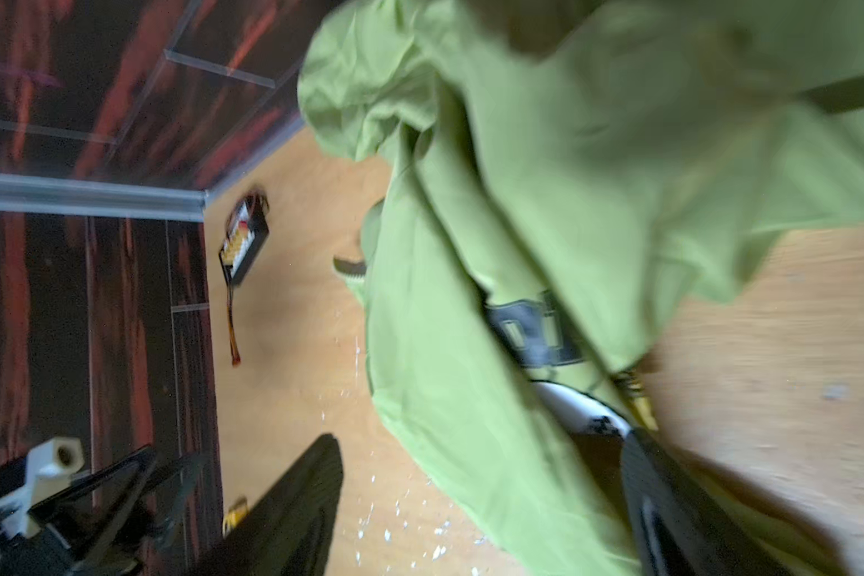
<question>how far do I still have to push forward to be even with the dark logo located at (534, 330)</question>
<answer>Approx. 86 millimetres.</answer>
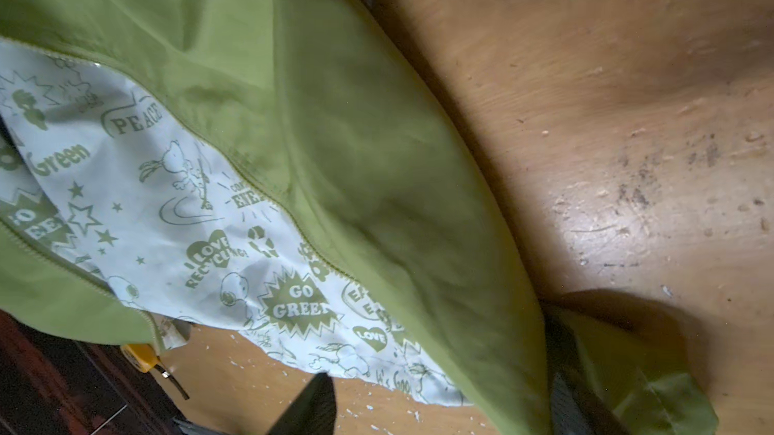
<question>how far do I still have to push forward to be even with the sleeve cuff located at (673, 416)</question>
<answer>Approx. 24 millimetres.</answer>
